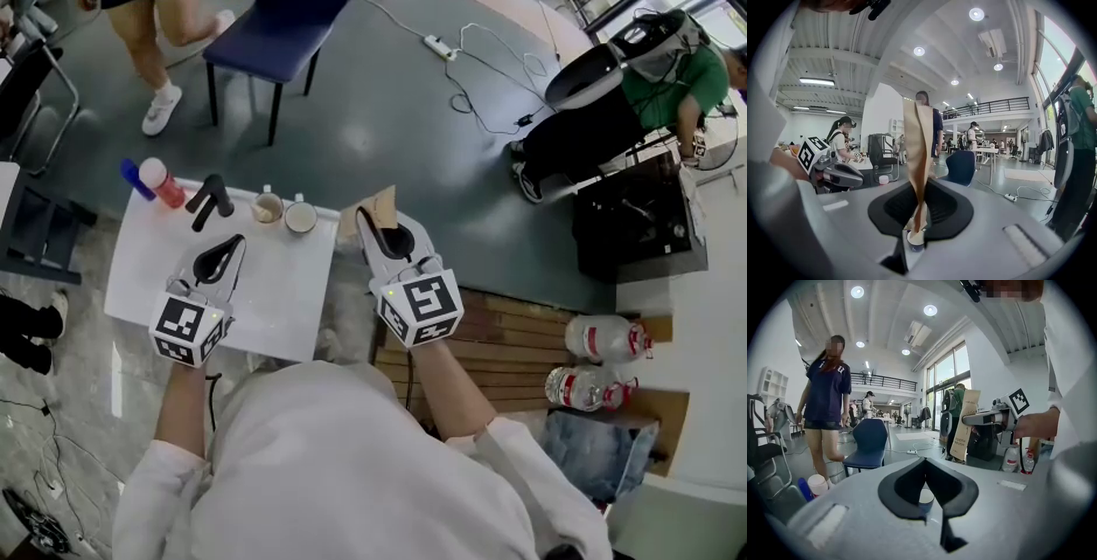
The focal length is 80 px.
Looking at this photo, would you say the package seen at <961, 439> is nearer to the camera than pixel <883, 407>? Yep
Pixel <979, 455> closer than pixel <863, 440>? Nope
Need depth of pixel <901, 459> from the camera. Pixel <901, 459> sits about 1.51 metres away.
What's the range from the camera to pixel <928, 378>? Estimated at 5.46 metres.
